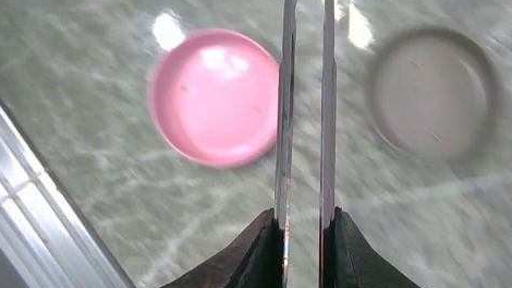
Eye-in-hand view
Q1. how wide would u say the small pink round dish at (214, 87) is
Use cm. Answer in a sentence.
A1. That'd be about 10.6 cm.

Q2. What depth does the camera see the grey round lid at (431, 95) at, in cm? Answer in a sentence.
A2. It's about 37.0 cm away.

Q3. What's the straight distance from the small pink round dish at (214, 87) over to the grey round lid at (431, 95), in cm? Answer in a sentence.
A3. It comes to 19.0 cm.

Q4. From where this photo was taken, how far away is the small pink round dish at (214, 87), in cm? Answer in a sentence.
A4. I'd say 37.6 cm.

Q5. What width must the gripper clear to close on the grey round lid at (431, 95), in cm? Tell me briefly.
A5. Approximately 10.7 cm.

